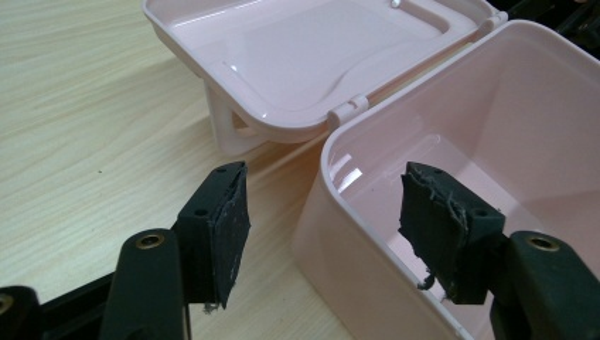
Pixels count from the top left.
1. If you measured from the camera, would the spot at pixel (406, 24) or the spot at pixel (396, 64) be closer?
The spot at pixel (396, 64).
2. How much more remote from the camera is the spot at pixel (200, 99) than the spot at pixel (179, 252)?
22.6 centimetres.
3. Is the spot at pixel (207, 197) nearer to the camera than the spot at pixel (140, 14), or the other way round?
The spot at pixel (207, 197).
